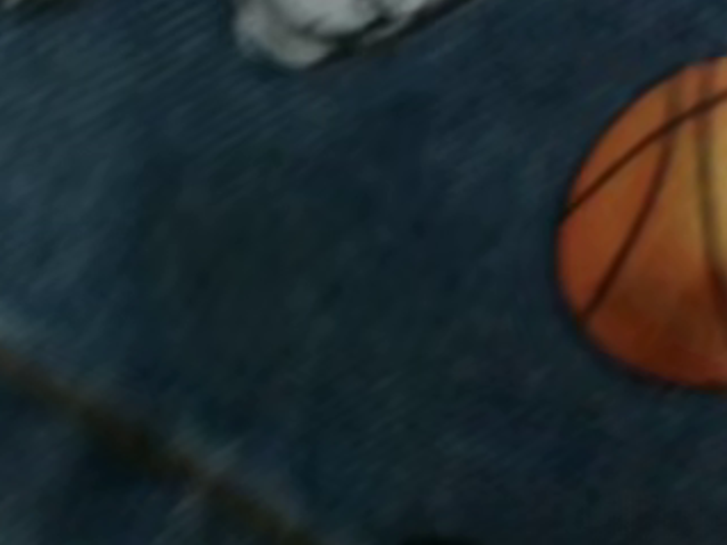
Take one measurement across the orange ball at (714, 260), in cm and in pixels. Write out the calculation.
True span ≈ 2.8 cm
Endpoints: (714, 60), (714, 388)
Span in the image = 388 - 60 = 328 px
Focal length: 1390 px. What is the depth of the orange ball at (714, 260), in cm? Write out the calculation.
Distance = focal length · true span / span in the image = 1390 · 2.8 / 328 = 11.9 cm
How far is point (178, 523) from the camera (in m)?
0.120
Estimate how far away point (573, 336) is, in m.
0.119
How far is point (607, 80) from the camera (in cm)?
11.3
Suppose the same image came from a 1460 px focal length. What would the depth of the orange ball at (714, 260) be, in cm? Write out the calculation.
Distance = focal length · true span / span in the image = 1460 · 2.8 / 328 = 12.5 cm
